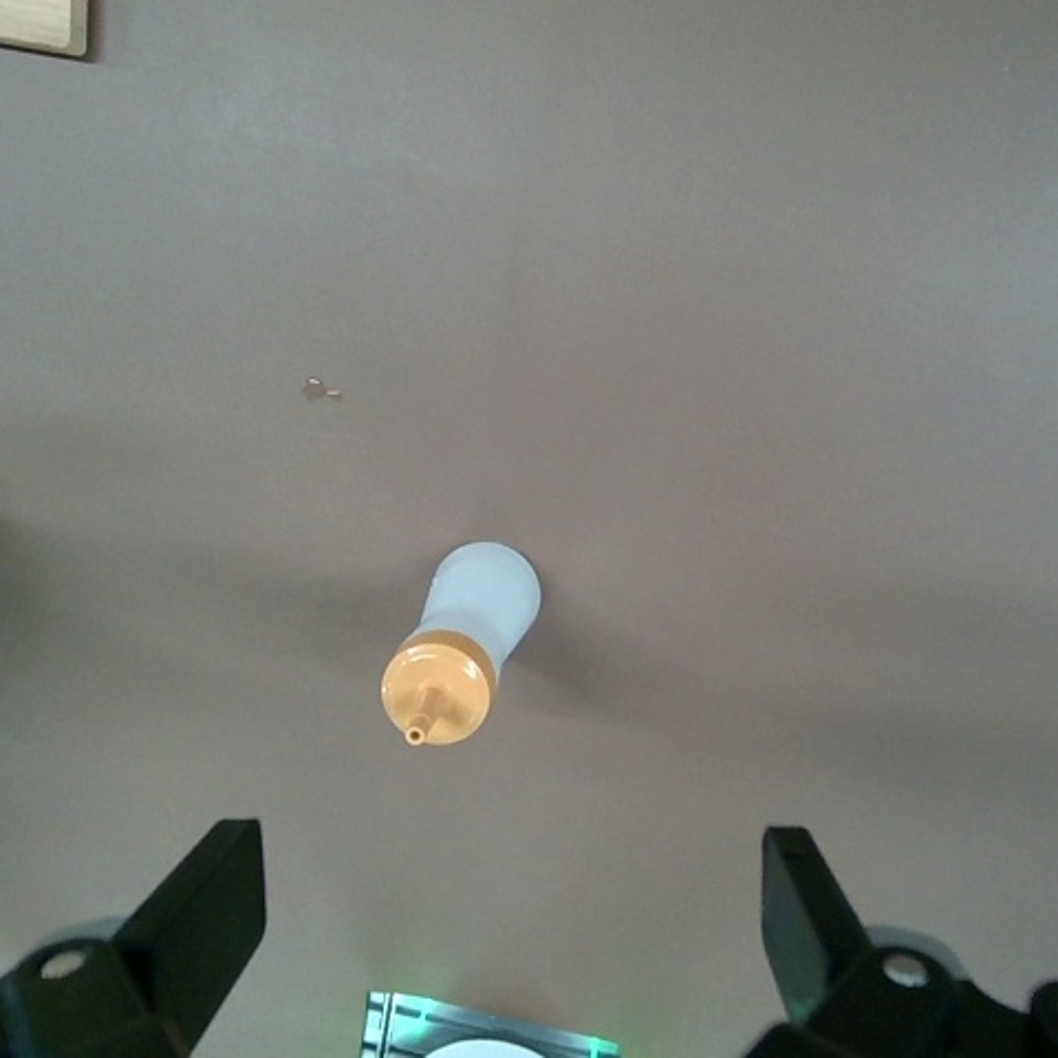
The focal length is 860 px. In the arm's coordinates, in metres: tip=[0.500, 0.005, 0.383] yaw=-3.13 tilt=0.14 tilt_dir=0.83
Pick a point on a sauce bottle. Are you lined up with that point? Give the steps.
Sauce bottle: pixel (463, 653)
Spot straight below the gripper: (610, 497)
Gap right in the picture ≈ -0.063 m
Gap up in the picture ≈ -0.048 m
Picture right, in the arm's axes = (cos(yaw), sin(yaw)) = (cos(-3.13), sin(-3.13)) = (-1.000, -0.012)
Picture up, in the arm's axes = (-sin(yaw), cos(yaw)) = (0.012, -1.000)
Move = gap right * picture right + gap up * picture up = -0.063 * (-1.000, -0.012) + (-0.048) * (0.012, -1.000) = (0.062, 0.049) m
Target = tip + move = (0.500, 0.005) + (0.062, 0.049) = (0.562, 0.054) m
Length of the move = sqrt(0.062^2 + 0.049^2) = 0.079 m
Lined up (within 0.02 m)? 0.079 >= 0.02, so no
